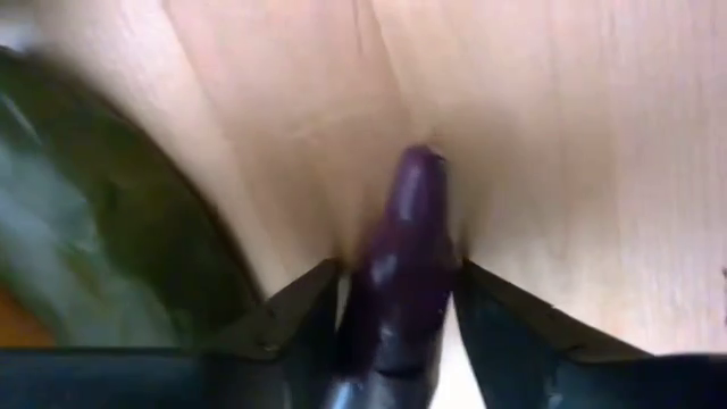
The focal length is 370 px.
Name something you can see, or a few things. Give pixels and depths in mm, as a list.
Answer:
- long dark purple eggplant (406, 261): 82 mm

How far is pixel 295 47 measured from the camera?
8.6cm

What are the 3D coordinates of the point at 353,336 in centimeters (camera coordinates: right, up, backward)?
(-0.3, -3.2, -9.0)

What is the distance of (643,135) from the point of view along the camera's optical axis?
87mm

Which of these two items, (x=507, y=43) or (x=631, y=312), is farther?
(x=631, y=312)

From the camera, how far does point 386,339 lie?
0.09 meters

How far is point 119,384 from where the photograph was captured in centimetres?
3.5

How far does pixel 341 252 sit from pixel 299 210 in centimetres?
1.7

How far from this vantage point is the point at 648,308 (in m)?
0.10

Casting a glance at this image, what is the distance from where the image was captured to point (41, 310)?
0.08 meters

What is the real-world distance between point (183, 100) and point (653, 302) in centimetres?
14.0

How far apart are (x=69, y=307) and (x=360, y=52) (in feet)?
0.29

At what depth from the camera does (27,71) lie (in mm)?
86

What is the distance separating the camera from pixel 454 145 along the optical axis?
0.301 ft

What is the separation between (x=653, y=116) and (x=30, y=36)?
15.2 centimetres

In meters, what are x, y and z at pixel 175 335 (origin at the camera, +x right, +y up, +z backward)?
(-0.046, -0.030, -0.087)

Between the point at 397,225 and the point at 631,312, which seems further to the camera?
the point at 631,312
